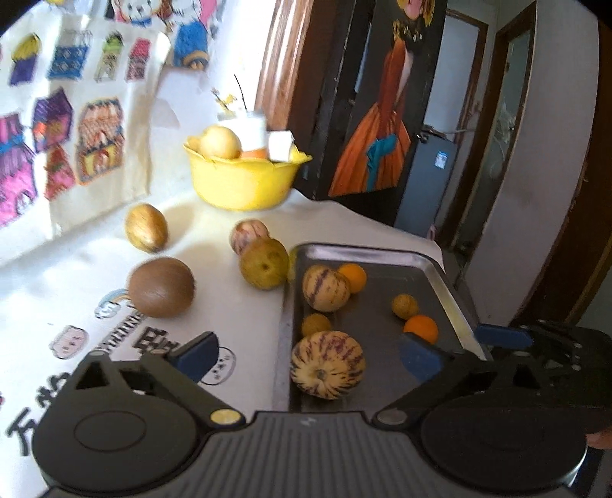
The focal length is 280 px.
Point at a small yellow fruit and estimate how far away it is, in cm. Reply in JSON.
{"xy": [404, 305], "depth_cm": 27.3}
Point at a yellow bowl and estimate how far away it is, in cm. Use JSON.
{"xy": [228, 184], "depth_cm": 38.9}
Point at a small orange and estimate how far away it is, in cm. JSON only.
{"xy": [421, 325], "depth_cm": 24.3}
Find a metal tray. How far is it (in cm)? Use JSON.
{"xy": [368, 318], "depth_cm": 28.0}
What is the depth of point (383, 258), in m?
0.37
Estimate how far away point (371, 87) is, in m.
0.76
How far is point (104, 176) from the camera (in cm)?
28.5
